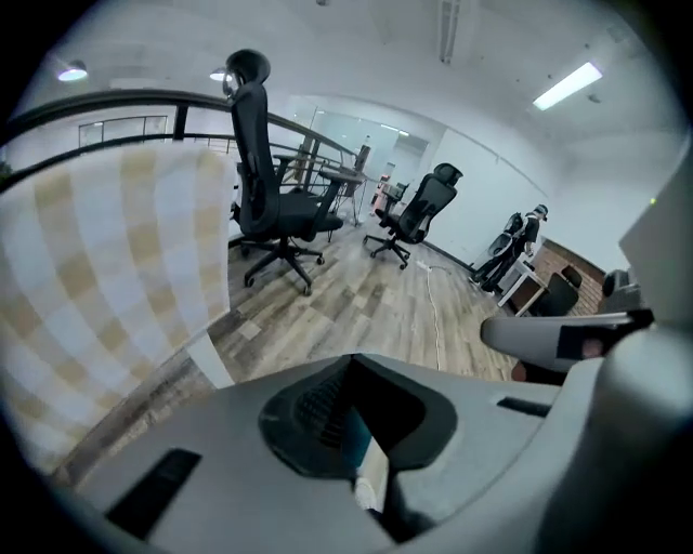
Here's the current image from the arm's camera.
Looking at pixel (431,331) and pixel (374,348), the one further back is pixel (431,331).
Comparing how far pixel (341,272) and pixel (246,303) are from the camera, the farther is pixel (341,272).
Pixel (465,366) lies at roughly 0.967 m from the camera.
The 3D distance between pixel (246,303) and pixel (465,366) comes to 1.535 m.
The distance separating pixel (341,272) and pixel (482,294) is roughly 2.395 m.
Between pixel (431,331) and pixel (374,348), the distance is 0.573 m.
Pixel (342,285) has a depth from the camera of 1.265 m.
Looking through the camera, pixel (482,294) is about 2.206 m away.
